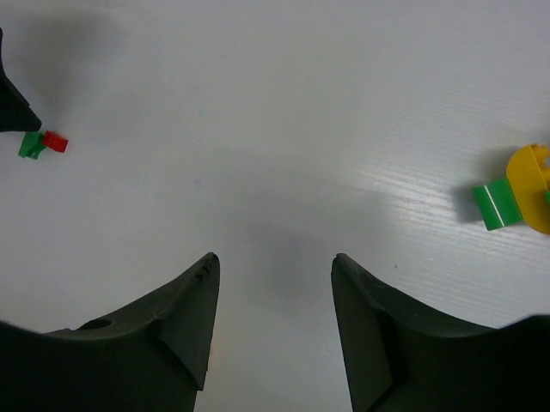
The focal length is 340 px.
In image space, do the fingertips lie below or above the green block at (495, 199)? Below
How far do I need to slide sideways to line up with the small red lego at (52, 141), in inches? Left: 9.6in
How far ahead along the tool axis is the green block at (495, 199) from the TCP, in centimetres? 7.4cm
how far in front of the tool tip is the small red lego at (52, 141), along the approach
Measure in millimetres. 219mm
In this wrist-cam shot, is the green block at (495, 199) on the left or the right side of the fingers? Right
